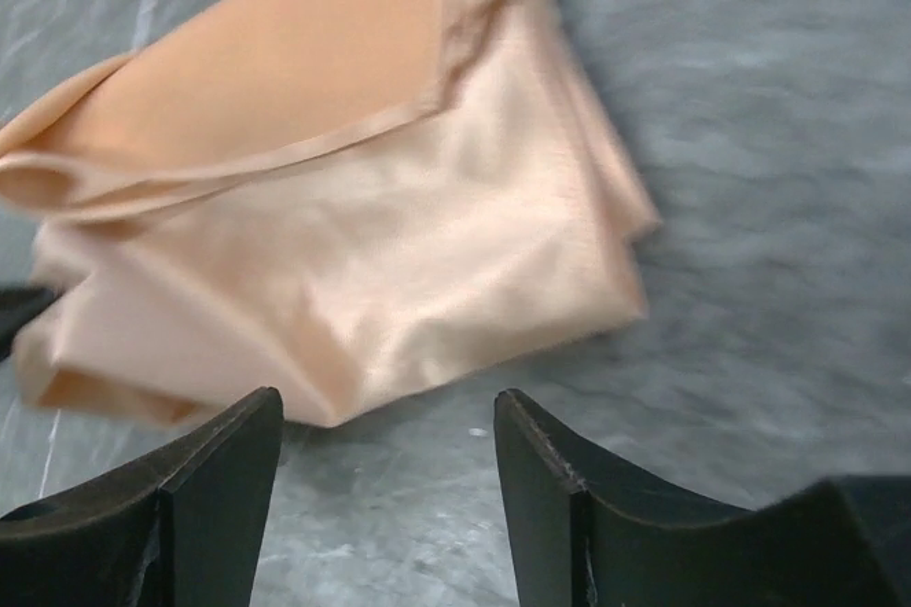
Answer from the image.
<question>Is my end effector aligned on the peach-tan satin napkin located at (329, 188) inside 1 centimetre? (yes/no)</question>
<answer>no</answer>
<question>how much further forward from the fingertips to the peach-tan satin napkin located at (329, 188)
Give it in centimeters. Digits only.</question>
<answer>9.6</answer>
